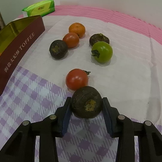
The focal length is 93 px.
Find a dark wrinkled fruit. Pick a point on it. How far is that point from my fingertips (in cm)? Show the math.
Where the fingertips would meet: pixel (87, 101), depth ≈ 12.9 cm
Dark wrinkled fruit: pixel (86, 102), depth ≈ 10.1 cm
Forward = object depth - fingertip depth = 10.1 - 12.9 = -2.8 cm
Right of the fingertips ≈ -0.1 cm
Down from the fingertips ≈ -0.6 cm
Distance = sqrt(forward^2 + right^2 + down^2) = sqrt((-2.8)^2 + (-0.1)^2 + (-0.6)^2) = 2.9 cm
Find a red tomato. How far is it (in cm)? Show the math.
Location: (76, 79)
Edge pixels: (65, 77), (88, 82)
Apparent size = sqrt((88 - 65)^2 + (82 - 77)^2) = 24 px
True size ≈ 3.1 cm
Distance from the camera = focal length * true size / apparent size = 93 * 3.1 / 24 = 12.0 cm
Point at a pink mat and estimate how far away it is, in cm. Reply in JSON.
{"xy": [156, 32], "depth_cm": 25.1}
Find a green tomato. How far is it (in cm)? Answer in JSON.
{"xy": [102, 52], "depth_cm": 14.2}
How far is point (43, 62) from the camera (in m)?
0.166
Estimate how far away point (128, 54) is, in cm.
17.9
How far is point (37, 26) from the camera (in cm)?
20.0
